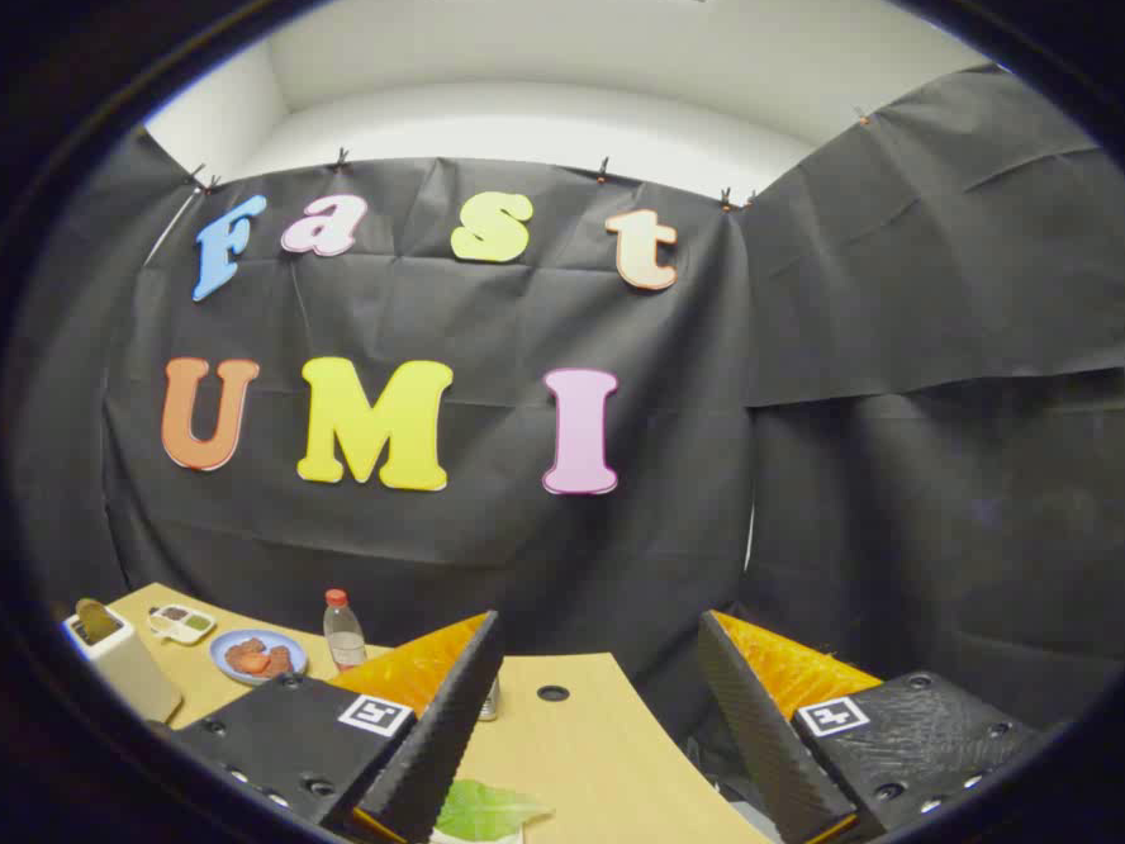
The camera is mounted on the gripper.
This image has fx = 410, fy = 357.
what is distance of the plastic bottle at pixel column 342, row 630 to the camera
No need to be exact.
439 mm
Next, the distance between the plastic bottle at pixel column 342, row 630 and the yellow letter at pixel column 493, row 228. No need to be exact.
1051 mm
